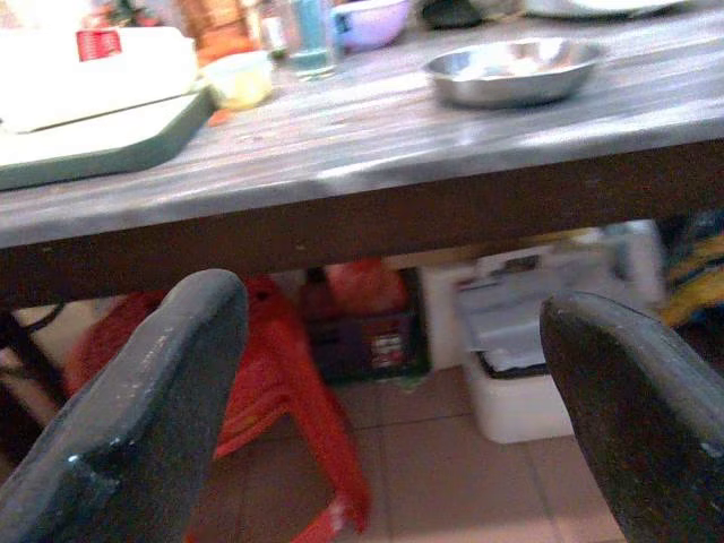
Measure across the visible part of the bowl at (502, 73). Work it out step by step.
Real size ≈ 12.4 cm
Edges: (432, 80), (593, 66)
Size in the image = √((593 − 432)² + (80 − 66)²) = 162 px
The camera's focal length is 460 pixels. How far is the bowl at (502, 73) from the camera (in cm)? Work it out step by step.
Distance = focal length × real size ÷ size in the image = 460 × 12.4 ÷ 162 = 35.2 cm
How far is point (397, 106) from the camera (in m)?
0.43
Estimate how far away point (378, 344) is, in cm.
106.1
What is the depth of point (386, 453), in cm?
93.5
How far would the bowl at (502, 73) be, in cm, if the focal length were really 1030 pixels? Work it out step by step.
Distance = focal length × real size ÷ size in the image = 1030 × 12.4 ÷ 162 = 78.8 cm
